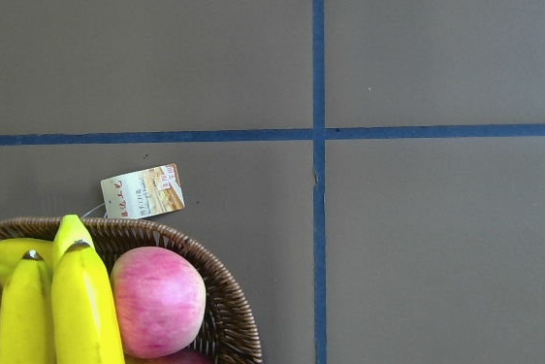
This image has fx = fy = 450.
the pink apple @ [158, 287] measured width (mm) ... 65
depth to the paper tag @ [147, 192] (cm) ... 40.4
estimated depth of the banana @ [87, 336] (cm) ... 29.2
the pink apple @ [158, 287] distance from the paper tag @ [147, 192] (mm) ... 107
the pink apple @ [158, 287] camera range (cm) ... 32.2
